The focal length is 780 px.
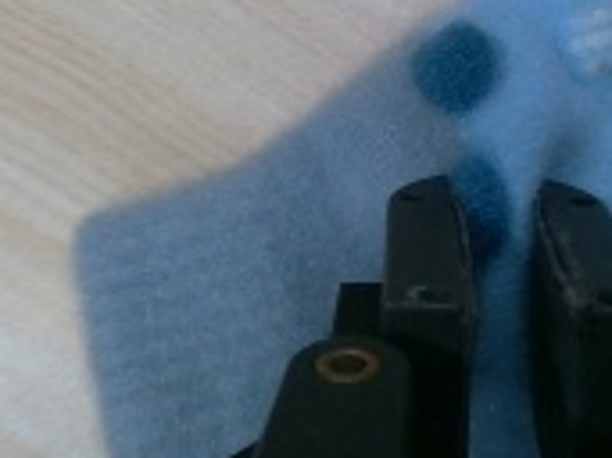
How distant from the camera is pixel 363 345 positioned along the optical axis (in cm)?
7.0

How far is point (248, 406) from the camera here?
93mm

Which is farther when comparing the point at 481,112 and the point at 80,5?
the point at 80,5

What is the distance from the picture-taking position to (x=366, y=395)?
0.212 feet

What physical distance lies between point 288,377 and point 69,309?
0.069 meters

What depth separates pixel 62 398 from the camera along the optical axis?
0.412 ft

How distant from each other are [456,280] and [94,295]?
6.9 centimetres

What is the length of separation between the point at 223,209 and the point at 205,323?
0.046ft

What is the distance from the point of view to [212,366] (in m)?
0.094

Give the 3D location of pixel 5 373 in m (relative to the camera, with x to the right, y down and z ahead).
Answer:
(-0.045, 0.022, 0.127)

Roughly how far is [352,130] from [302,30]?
38 millimetres

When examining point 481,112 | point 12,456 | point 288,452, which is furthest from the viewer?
point 12,456

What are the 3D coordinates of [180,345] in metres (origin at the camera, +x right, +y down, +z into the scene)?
(-0.014, 0.014, 0.095)

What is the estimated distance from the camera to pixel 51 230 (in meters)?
0.130

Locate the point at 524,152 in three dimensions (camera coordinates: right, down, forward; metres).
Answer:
(0.026, -0.009, 0.090)

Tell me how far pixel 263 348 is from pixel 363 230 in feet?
0.059

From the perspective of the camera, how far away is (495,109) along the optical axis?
0.090 m

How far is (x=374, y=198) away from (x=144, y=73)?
0.055 meters

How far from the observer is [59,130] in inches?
5.19

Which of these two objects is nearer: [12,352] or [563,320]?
[563,320]

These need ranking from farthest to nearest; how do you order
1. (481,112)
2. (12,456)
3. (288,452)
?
(12,456) → (481,112) → (288,452)

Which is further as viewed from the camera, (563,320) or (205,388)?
(205,388)

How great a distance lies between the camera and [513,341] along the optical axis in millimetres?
90
